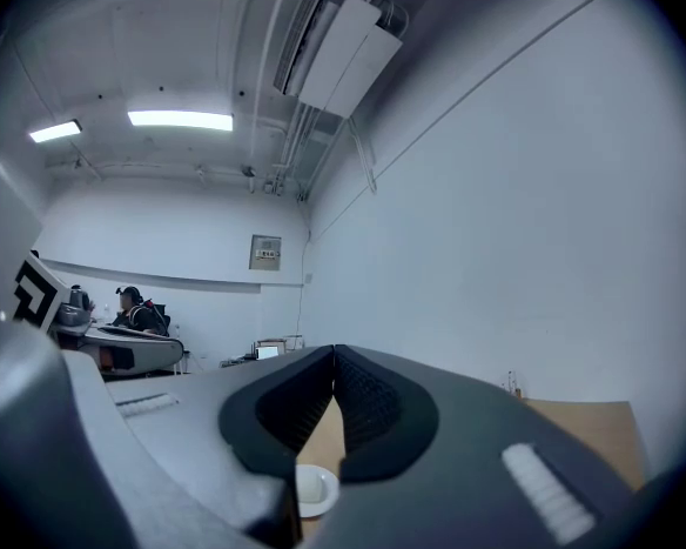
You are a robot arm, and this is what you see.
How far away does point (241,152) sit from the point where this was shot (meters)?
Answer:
1.78 m
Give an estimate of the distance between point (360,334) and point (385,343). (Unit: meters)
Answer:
0.29 m
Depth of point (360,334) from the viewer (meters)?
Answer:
1.32 m
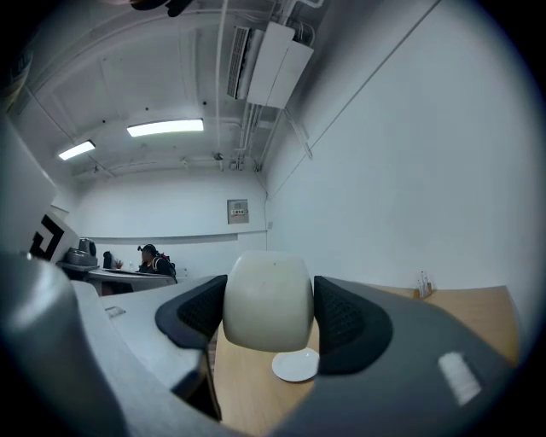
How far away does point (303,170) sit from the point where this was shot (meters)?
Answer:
1.42 m
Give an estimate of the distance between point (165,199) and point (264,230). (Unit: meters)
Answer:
2.11 m
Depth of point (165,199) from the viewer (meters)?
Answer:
2.15 m
